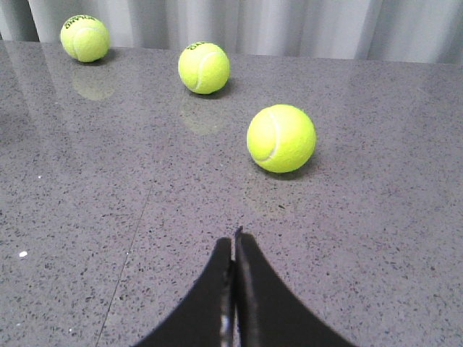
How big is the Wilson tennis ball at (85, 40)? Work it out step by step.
Actual span ≈ 6.5 cm
Endpoints: (85, 15), (85, 61)
Span in the image = 61 - 15 = 46 px
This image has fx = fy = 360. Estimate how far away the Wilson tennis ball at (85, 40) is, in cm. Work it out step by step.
Distance = focal length * actual span / span in the image = 360 * 6.5 / 46 = 50.9 cm
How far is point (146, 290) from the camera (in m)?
0.25
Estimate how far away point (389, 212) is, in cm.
32.6
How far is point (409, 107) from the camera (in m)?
0.48
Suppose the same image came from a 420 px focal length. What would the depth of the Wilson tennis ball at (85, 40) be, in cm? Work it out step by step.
Distance = focal length * actual span / span in the image = 420 * 6.5 / 46 = 59.3 cm
